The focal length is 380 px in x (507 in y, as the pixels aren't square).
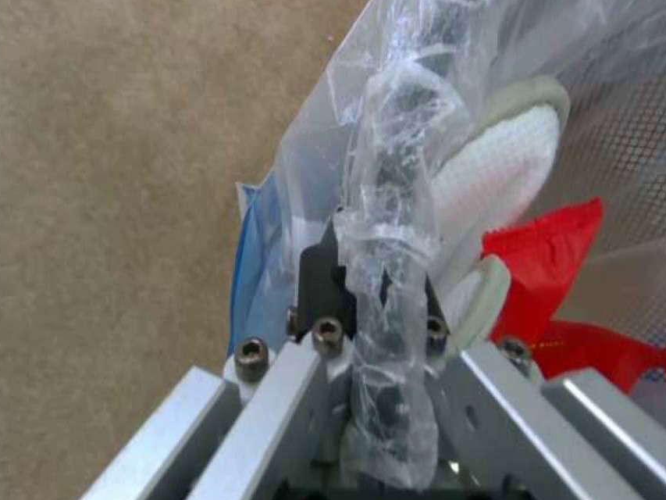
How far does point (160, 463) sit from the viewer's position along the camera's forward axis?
0.210ft

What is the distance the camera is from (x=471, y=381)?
0.09 metres

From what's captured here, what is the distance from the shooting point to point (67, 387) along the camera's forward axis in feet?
1.04

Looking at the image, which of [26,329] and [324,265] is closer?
[324,265]

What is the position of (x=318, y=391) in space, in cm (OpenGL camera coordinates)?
(-0.3, -2.4, -8.7)

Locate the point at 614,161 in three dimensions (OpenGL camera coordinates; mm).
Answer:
(144, 34, -197)

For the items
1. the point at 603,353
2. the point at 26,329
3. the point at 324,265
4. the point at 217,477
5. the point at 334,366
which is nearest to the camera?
the point at 217,477

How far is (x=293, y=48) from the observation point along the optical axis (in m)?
0.55

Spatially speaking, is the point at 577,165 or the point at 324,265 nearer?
the point at 324,265

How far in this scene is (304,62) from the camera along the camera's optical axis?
553 mm

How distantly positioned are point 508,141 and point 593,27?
0.165 ft

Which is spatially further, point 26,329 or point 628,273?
point 26,329

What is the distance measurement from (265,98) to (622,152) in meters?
0.41

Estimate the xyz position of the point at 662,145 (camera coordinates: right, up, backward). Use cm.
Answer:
(15.6, 3.7, -18.4)

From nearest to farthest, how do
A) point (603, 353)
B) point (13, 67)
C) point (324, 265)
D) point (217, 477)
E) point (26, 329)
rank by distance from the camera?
point (217, 477) < point (324, 265) < point (603, 353) < point (26, 329) < point (13, 67)

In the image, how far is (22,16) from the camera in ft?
1.34

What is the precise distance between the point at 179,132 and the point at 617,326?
0.43 m

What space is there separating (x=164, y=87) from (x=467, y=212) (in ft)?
1.36

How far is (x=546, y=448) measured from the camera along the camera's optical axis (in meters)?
0.07

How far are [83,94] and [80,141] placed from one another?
4.8 centimetres

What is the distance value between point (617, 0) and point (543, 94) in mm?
35

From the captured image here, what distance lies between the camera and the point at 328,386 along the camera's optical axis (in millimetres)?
93

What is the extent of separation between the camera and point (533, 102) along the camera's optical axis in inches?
6.18
